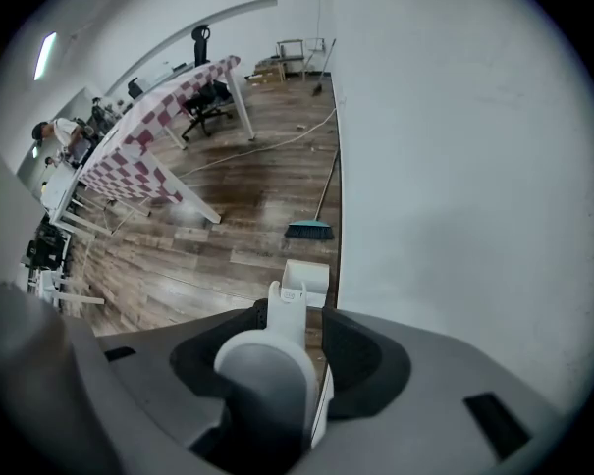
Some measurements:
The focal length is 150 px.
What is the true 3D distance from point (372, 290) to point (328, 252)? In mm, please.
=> My estimate is 469 millimetres.
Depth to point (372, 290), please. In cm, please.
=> Around 38.2 centimetres.
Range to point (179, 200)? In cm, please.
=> Close to 54.1 centimetres.
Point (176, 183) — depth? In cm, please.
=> Somewhere near 53.0 centimetres.
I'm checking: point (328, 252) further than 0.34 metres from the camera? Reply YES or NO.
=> YES.
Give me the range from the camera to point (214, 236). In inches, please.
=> It's roughly 36.8 inches from the lens.
